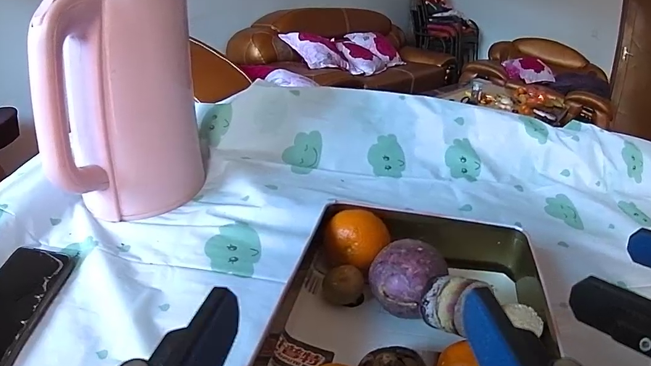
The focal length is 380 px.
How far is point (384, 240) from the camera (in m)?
0.252
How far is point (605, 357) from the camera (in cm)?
19.8
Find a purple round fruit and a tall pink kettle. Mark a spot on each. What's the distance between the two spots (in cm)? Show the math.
Purple round fruit: pixel (399, 275), depth ≈ 21.4 cm
Tall pink kettle: pixel (108, 50), depth ≈ 23.9 cm
Offset in the image plane ≈ 27.3 cm
Depth offset = 23.9 - 21.4 = 2.5 cm
Distance = √(offset in the image plane² + depth offset²) = √(27.3² + 2.5²) = 27.4 cm
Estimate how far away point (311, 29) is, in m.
2.725
